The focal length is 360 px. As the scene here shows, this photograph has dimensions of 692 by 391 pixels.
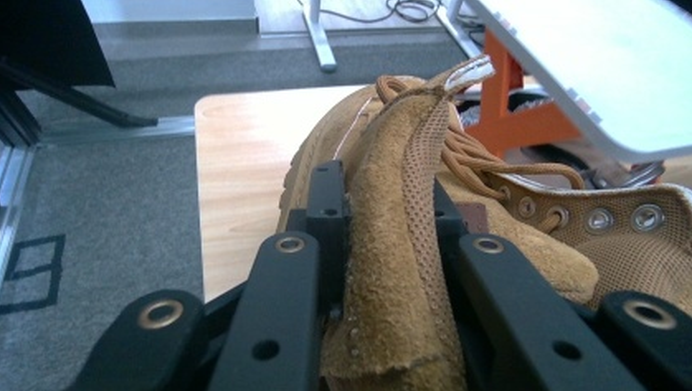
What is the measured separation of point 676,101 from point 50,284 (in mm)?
1206

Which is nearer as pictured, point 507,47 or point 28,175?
point 507,47

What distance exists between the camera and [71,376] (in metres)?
0.786

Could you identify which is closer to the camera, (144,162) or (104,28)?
(144,162)

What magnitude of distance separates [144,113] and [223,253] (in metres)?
1.155

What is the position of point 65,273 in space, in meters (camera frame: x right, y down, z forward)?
(-0.718, 0.199, 0.910)

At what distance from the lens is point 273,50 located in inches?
61.79

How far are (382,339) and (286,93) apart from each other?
17.73 inches

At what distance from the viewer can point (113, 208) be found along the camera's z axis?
3.380 ft

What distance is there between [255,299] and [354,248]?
0.028m

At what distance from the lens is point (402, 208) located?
0.083 meters

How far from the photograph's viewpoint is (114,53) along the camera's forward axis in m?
1.412

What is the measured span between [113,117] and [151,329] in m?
1.331

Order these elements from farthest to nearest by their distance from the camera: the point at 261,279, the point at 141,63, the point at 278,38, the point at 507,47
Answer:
the point at 278,38
the point at 141,63
the point at 507,47
the point at 261,279

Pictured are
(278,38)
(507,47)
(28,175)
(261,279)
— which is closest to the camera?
(261,279)

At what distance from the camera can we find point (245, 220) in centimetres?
35.7

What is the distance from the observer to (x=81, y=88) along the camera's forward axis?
1222mm

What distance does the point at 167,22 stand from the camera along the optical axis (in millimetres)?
1472

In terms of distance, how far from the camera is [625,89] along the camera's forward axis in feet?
0.917

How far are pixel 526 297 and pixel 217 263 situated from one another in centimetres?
30.9

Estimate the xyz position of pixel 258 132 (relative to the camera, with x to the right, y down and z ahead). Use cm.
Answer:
(-10.4, -7.5, 42.8)

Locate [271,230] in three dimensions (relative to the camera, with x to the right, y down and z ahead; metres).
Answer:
(-0.073, 0.034, 0.355)

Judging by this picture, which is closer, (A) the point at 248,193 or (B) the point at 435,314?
(B) the point at 435,314
